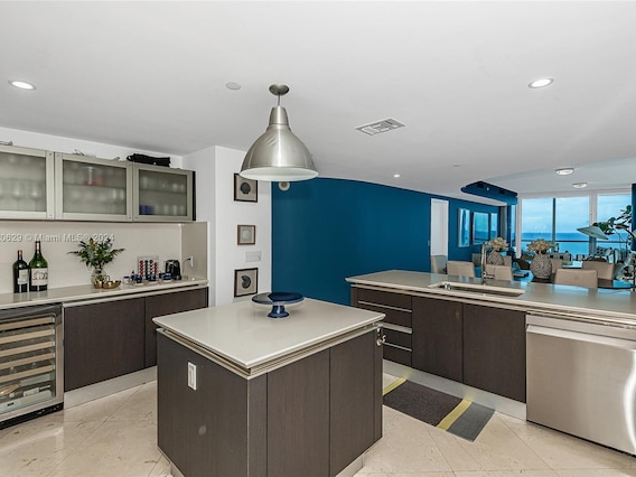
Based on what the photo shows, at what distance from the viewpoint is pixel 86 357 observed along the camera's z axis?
2865 mm

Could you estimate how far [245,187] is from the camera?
12.2 ft

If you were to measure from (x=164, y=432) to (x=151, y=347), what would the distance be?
1.42m

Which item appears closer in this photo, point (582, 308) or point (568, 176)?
point (582, 308)

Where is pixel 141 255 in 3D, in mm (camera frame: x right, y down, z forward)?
(-1884, 186, 3706)

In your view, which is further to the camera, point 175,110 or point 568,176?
point 568,176

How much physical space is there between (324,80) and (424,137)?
57.6 inches

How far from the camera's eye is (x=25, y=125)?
9.39 feet

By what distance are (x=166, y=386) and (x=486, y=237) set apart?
10.6 m

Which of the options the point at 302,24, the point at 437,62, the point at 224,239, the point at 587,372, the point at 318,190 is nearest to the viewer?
the point at 302,24

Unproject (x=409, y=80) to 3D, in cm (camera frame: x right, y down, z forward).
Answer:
(53, -91, 193)

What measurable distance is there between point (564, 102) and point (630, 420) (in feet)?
6.77

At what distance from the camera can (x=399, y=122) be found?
2.67m

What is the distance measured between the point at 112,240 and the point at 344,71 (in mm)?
2944

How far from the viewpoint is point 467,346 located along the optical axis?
9.03 ft

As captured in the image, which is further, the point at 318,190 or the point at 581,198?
the point at 581,198

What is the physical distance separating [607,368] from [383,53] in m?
2.36

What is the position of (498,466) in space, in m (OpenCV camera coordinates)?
(1.12, 1.40, 2.05)

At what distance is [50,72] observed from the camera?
191 centimetres

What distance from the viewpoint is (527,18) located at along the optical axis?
1355 mm

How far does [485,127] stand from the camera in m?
2.74

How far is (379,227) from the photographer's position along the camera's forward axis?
6137 millimetres

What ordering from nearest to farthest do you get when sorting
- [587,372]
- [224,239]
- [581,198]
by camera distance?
[587,372] < [224,239] < [581,198]
